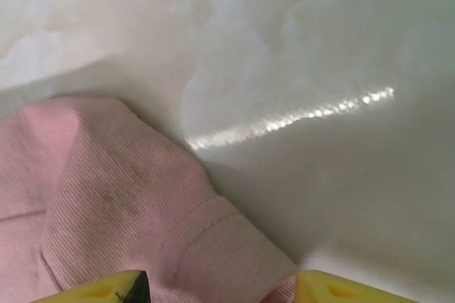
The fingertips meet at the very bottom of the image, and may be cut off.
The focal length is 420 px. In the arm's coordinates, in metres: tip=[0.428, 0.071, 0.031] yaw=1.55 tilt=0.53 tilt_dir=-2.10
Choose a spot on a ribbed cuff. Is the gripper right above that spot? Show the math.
Ribbed cuff: pixel (229, 246)
Spot straight below the gripper: (232, 278)
Offset right in the picture ≈ -0.003 m
Offset up in the picture ≈ 0.006 m
Picture right, in the arm's axes = (cos(yaw), sin(yaw)) = (cos(1.55), sin(1.55)) = (0.021, 1.000)
Picture up, in the arm's axes = (-sin(yaw), cos(yaw)) = (-1.000, 0.021)
Move = offset right × picture right + offset up × picture up = -0.003 × (0.021, 1.000) + 0.006 × (-1.000, 0.021) = (-0.006, -0.003) m
New position = tip + move = (0.428, 0.071) + (-0.006, -0.003) = (0.422, 0.068) m
Distance to move = √((-0.006)² + (-0.003)²) = 0.007 m
Lined up (within 0.02 m)? 0.007 < 0.02, so yes
